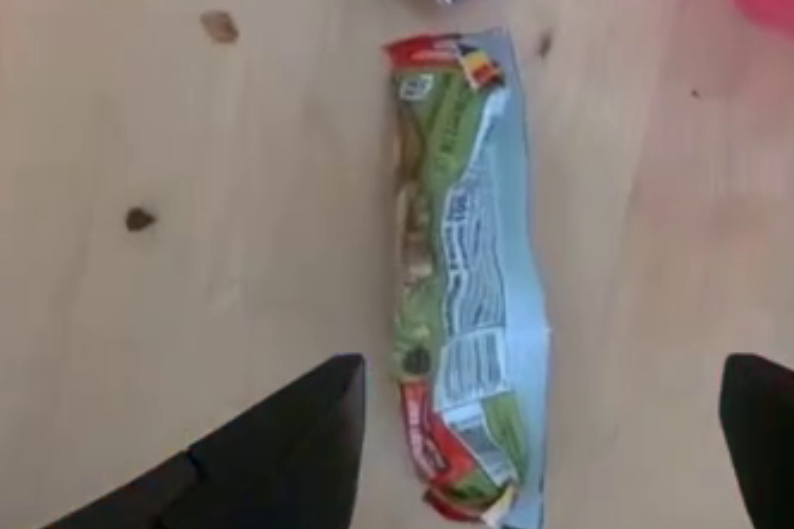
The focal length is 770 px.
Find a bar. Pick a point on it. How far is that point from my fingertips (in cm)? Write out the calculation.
Where the fingertips would meet: pixel (545, 384), depth ≈ 10.9 cm
Bar: pixel (463, 284), depth ≈ 18.7 cm
Forward = object depth - fingertip depth = 18.7 - 10.9 = 7.8 cm
Right of the fingertips ≈ -1.2 cm
Down from the fingertips ≈ -1.1 cm
Distance = √(forward² + right² + down²) = √(7.8² + (-1.2)² + (-1.1)²) = 8.0 cm
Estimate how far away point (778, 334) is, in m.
0.236
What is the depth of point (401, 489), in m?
0.218
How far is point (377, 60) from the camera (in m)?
0.203
